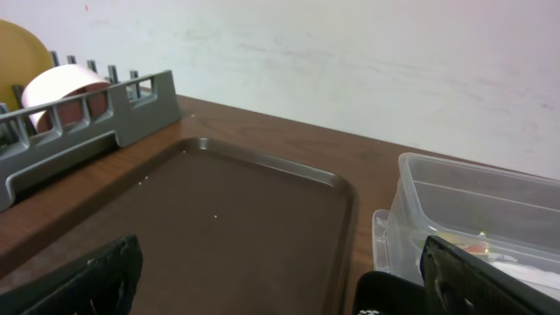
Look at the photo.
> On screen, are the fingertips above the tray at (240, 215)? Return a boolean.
False
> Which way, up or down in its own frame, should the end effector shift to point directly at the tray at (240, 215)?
Down
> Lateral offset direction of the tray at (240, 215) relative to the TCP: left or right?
left
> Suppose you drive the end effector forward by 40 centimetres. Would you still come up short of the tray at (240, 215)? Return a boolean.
False
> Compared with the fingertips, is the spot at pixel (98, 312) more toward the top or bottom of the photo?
Bottom
